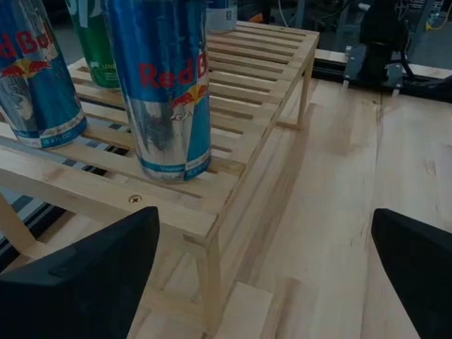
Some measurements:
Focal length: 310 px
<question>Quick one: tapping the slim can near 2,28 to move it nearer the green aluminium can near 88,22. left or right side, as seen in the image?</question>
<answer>Left.</answer>
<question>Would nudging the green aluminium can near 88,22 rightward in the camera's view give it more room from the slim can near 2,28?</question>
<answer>Yes.</answer>
